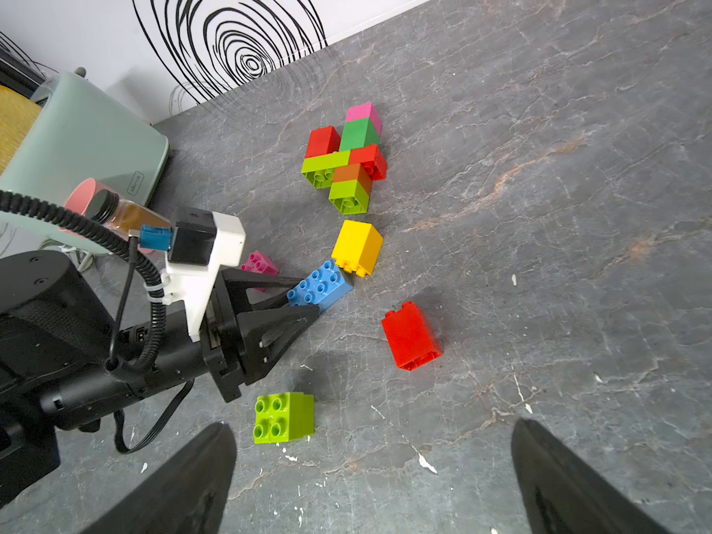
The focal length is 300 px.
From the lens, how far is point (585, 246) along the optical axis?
0.726ft

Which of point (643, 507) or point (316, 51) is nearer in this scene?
point (643, 507)

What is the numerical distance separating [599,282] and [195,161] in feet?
1.963

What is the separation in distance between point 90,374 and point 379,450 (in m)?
0.222

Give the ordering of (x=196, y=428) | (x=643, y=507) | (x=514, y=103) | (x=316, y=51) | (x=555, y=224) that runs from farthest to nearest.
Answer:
1. (x=316, y=51)
2. (x=196, y=428)
3. (x=514, y=103)
4. (x=555, y=224)
5. (x=643, y=507)

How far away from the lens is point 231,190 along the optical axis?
464 millimetres

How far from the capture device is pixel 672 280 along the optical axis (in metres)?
0.191

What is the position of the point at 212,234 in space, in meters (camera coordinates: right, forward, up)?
(-0.097, 0.211, 0.021)

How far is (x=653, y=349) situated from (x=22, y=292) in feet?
1.274

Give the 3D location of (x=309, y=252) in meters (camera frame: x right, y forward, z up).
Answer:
(-0.053, 0.350, 0.016)

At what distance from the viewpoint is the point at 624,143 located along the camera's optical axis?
0.760 feet

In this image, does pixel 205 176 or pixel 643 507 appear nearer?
pixel 643 507

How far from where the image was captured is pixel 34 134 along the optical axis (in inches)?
16.89

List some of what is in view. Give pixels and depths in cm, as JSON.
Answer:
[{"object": "lime brick", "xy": [284, 417], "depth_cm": 22.8}, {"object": "pink brick", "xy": [260, 263], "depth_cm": 35.2}]

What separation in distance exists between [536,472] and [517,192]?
0.769 feet

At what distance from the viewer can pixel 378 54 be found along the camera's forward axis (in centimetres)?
41.3

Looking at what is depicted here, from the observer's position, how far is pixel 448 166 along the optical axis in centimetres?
30.2

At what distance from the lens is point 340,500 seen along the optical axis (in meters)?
0.245
